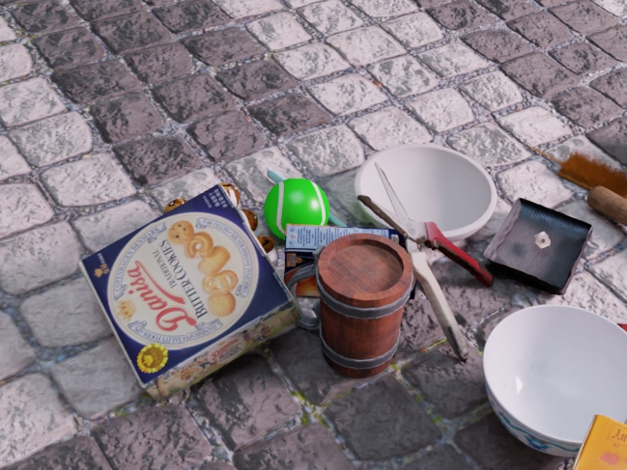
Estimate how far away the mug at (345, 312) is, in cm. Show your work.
Opposite edges: (350, 234), (350, 378)
Real size ≈ 12.7 cm
Apparent size = 378 - 234 = 144 px
Focal length ≈ 890 px
Depth = focal length × real size / apparent size = 890 × 12.7 / 144 = 78.5 cm
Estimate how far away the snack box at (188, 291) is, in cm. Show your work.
Opposite edges: (116, 339), (266, 253)
Real size ≈ 15.1 cm
Apparent size = √((266 - 116)² + (339 - 253)²) = 173 px
Depth = focal length × real size / apparent size = 890 × 15.1 / 173 = 77.7 cm
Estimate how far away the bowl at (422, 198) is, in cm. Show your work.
Opposite edges: (376, 152), (479, 230)
Real size ≈ 13.6 cm
Apparent size = √((479 - 376)² + (230 - 152)²) = 129 px
Depth = focal length × real size / apparent size = 890 × 13.6 / 129 = 93.8 cm
